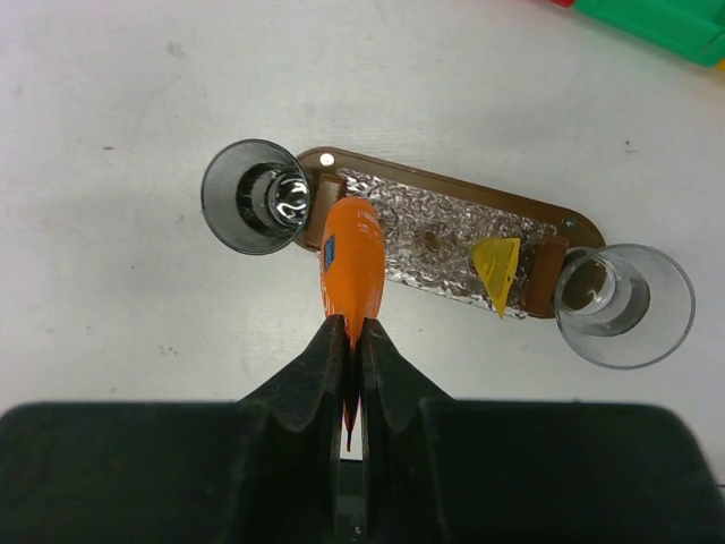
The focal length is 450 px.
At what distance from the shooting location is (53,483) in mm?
30

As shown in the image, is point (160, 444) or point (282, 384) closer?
point (160, 444)

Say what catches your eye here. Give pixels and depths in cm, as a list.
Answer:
- yellow tube [496,272]: 27.3 cm
- orange tube [349,261]: 16.8 cm
- tray [436,221]: 33.9 cm

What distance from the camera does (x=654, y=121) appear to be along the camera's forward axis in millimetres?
386

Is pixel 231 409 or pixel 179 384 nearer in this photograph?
pixel 231 409

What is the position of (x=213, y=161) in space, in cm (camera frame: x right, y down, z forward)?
(-10.5, -7.8, 31.8)

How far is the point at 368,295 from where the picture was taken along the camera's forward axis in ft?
0.520

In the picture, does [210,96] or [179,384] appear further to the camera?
[179,384]

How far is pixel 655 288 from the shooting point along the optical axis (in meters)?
0.310

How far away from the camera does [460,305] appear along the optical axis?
1.444 ft

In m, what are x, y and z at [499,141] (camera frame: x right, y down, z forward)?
(0.129, -0.120, 0.412)

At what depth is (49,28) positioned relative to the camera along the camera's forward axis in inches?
18.73

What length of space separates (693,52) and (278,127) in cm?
35.9

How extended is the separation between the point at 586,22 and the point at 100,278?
0.560 metres

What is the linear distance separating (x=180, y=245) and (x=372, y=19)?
0.302m

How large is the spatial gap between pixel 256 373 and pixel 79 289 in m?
0.233

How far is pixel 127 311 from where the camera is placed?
1.670ft

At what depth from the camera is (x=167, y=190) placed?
47.9 centimetres
